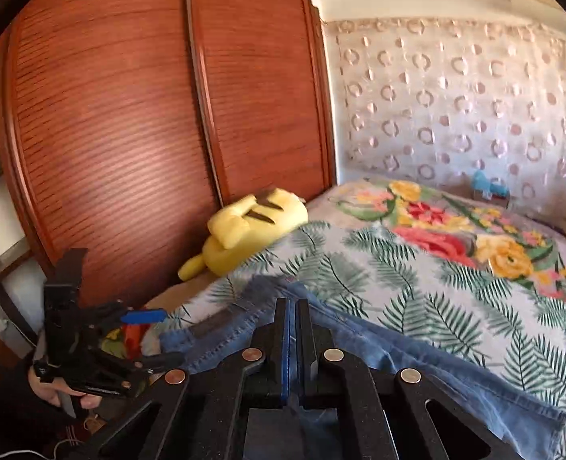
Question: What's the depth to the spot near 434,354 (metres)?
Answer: Roughly 0.230 m from the viewpoint.

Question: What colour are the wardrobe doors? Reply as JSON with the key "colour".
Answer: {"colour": "brown"}

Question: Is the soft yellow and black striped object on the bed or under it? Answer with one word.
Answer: on

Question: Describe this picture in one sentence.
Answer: A bedroom with a large wardrobe beside a bed that has a leaf and flower patterned cover, with dark clothing and a yellow and black striped soft object lying on it, and gripper parts in the foreground.

